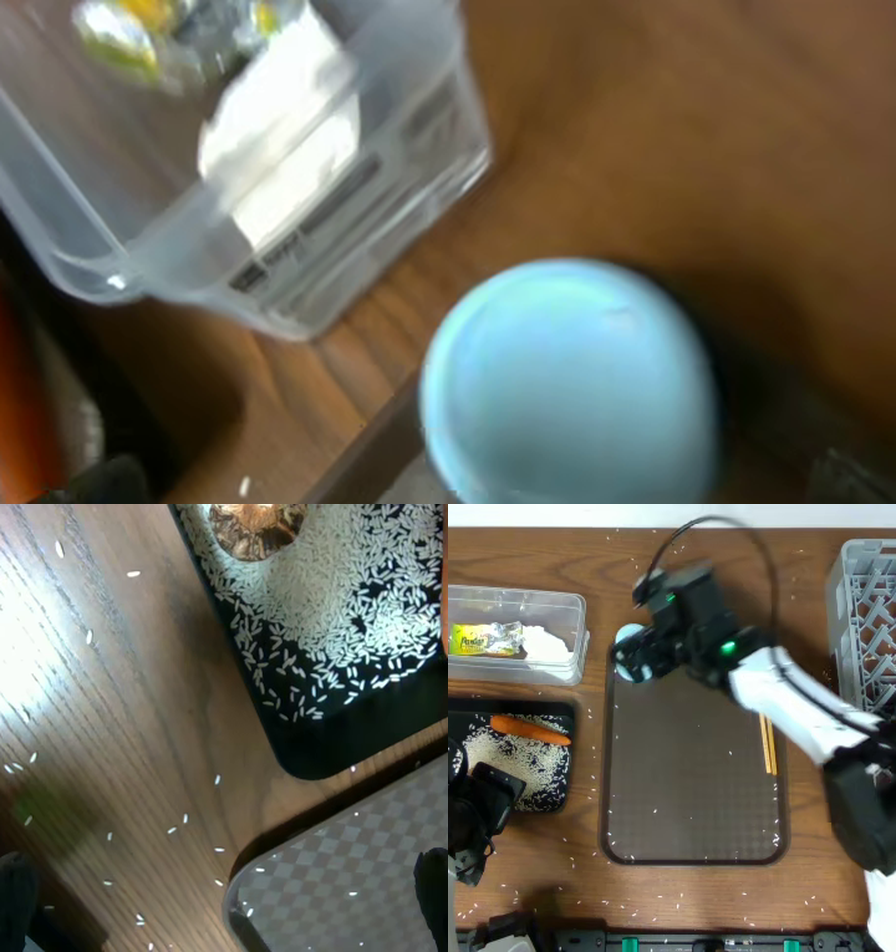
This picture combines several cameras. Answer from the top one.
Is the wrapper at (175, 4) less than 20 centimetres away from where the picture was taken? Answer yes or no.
No.
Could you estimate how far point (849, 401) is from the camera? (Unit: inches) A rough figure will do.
7 inches.
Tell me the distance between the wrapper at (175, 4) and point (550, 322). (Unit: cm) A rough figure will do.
26 centimetres.
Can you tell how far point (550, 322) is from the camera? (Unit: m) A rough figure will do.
0.13 metres.
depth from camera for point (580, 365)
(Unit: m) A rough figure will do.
0.13 metres.
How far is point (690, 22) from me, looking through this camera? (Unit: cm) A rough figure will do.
25 centimetres.
